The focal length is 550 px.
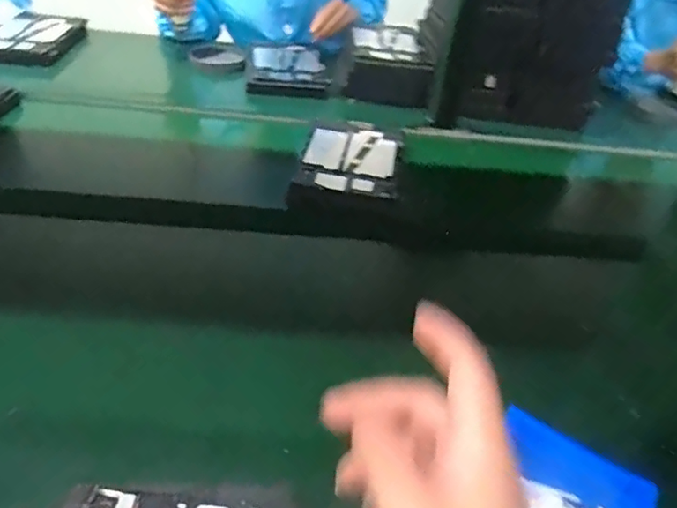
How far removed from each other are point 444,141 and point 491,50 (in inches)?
7.06

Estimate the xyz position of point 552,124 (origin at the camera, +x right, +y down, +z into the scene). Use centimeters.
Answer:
(42.0, -25.4, 108.0)

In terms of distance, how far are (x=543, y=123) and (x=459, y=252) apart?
496 millimetres

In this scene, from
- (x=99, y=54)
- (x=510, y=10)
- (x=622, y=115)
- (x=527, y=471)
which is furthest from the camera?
(x=99, y=54)

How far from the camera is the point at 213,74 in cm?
111.4

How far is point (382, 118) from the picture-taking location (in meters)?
1.055

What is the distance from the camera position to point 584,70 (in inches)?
39.90

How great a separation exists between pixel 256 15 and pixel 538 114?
26.61 inches

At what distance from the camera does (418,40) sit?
1.153 meters

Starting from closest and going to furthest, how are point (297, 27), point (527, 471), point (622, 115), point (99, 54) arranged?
point (527, 471) < point (622, 115) < point (99, 54) < point (297, 27)

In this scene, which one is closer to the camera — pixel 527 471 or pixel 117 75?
pixel 527 471

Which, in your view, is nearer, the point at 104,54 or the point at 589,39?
the point at 589,39

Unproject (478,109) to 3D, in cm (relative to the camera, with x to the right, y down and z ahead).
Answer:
(26.6, -27.4, 104.5)

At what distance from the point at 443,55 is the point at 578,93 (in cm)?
28.2

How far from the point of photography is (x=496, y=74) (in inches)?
39.75

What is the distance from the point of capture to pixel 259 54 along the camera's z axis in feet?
3.689

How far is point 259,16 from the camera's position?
127.7 cm

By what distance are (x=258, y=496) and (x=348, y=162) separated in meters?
0.529

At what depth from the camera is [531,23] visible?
3.150 feet

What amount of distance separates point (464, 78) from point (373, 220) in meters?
0.428

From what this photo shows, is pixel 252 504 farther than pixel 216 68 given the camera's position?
No

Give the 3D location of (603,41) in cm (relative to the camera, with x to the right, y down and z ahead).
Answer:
(47.0, -37.8, 97.6)

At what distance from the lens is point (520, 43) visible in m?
0.980
